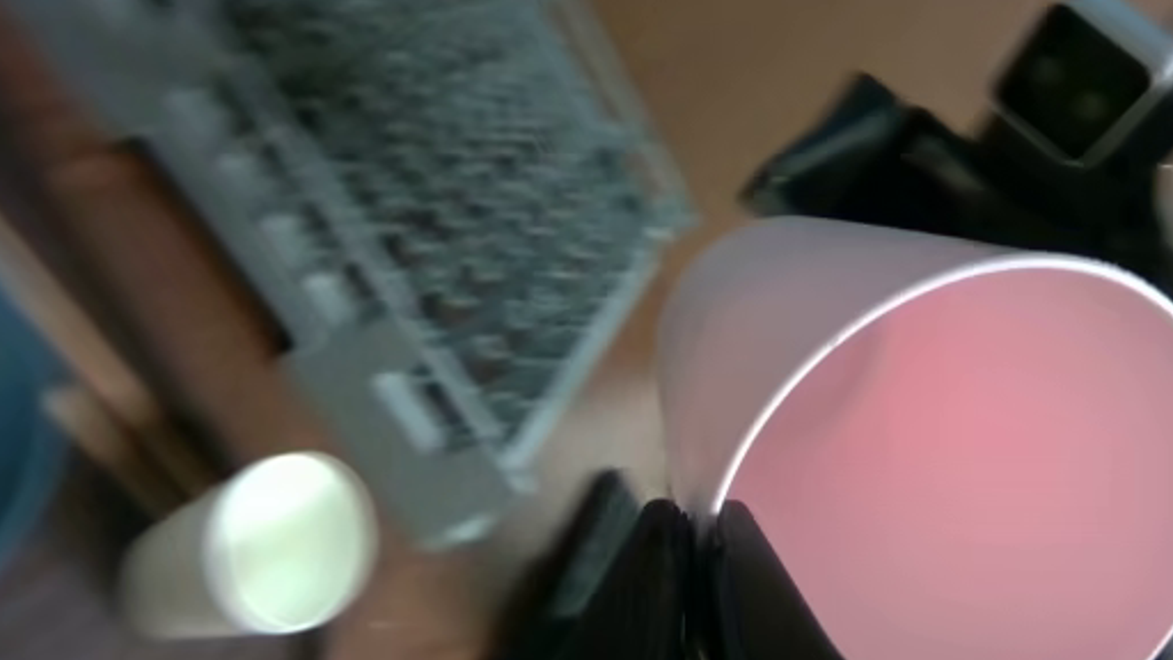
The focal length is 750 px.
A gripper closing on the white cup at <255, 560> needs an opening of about 6.6 cm.
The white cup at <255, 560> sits 31.5 cm from the camera.
